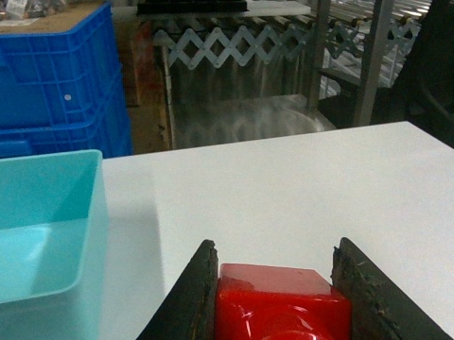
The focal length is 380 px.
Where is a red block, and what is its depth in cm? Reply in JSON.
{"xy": [282, 328], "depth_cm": 7.5}
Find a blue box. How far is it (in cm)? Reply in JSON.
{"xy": [16, 314], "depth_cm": 28.5}
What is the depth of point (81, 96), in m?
0.672
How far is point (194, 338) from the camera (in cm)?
7.0
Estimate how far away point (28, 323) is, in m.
0.295
